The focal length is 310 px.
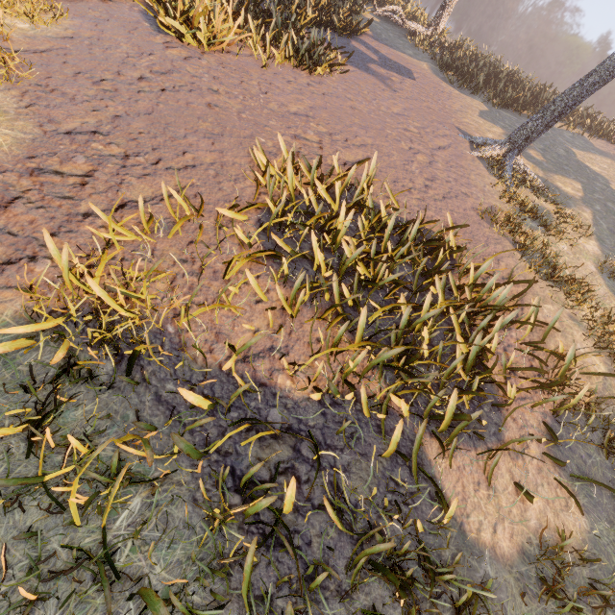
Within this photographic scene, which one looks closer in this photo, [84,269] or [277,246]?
[84,269]

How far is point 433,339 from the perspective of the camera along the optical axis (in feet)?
16.6

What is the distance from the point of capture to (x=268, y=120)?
23.8 ft

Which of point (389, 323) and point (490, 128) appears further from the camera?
point (490, 128)

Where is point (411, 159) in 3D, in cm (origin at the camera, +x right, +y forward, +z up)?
(306, 904, 436)

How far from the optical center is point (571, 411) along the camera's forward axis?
5184 millimetres

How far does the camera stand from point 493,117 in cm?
1513

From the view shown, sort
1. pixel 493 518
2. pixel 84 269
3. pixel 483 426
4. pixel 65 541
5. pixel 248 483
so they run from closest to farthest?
pixel 65 541
pixel 248 483
pixel 84 269
pixel 493 518
pixel 483 426

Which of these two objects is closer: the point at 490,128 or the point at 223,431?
the point at 223,431

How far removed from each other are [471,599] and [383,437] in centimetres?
160

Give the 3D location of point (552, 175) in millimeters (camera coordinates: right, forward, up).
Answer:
(9923, 12477, 5361)

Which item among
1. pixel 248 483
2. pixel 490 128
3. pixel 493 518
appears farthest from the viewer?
pixel 490 128

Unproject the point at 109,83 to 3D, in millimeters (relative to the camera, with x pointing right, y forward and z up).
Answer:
(-4068, 6305, 4600)

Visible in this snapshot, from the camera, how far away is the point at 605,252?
31.3ft

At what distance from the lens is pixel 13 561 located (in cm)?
222

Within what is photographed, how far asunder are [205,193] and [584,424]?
7.39 metres

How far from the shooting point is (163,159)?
532 centimetres

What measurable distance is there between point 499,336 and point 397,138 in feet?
23.0

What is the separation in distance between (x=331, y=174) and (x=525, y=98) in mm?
18710

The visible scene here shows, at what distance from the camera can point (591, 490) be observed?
4.39 meters

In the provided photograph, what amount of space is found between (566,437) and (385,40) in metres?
21.4

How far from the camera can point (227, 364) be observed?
3.03 metres

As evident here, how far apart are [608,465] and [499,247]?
490cm
